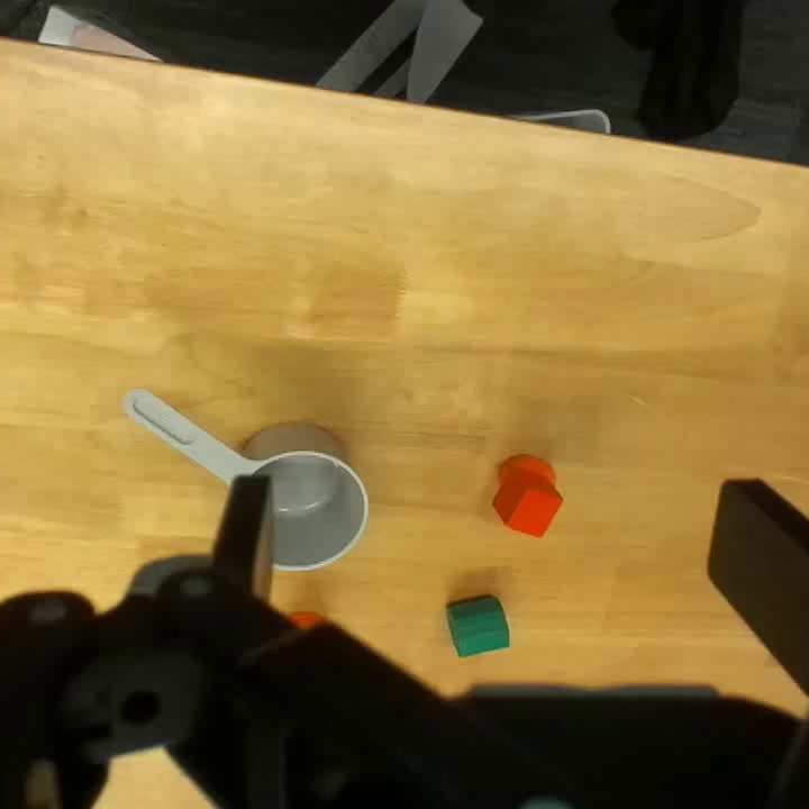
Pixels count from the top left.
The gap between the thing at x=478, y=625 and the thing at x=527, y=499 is 8.6 cm.
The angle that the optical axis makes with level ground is 63 deg.
